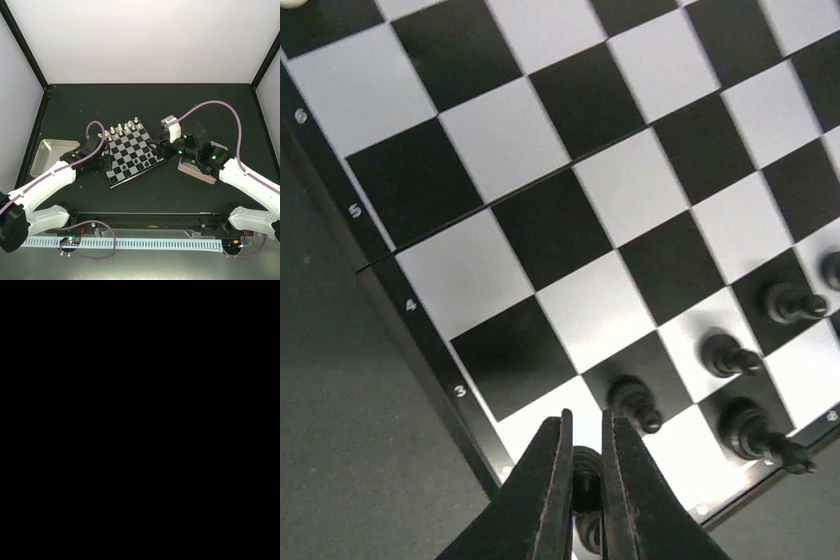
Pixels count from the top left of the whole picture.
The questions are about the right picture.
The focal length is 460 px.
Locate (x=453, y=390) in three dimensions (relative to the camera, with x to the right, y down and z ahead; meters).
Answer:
(-0.034, 0.035, 0.148)

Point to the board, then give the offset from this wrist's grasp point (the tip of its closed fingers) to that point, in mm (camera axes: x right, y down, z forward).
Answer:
[562, 223], offset (-5, -53, 58)

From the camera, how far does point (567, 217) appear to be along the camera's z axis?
0.504 ft

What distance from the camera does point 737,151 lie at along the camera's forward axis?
16.4 centimetres

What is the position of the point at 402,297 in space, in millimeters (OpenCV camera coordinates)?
(-49, 5, 146)

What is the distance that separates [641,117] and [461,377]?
0.351 ft

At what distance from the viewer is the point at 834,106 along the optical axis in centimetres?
17.1

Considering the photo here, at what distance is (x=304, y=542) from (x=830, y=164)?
23.3 centimetres

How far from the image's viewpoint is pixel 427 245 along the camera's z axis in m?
0.15

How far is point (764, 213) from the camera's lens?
166 millimetres

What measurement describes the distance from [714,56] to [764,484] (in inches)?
6.31

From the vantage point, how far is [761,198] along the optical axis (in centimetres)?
16.6

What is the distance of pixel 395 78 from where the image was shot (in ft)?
0.47

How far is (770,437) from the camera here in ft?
0.48

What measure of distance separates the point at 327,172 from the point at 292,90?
1.01 inches
